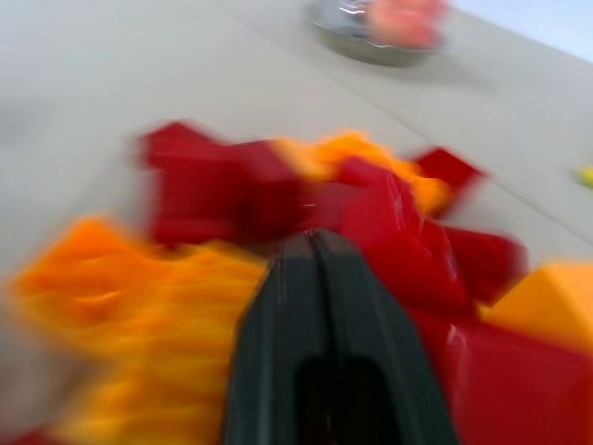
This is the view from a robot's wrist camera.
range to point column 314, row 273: 7.2 centimetres
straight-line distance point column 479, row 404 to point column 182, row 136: 14.8 centimetres
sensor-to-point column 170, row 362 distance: 8.6 centimetres
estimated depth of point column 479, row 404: 7.2 centimetres
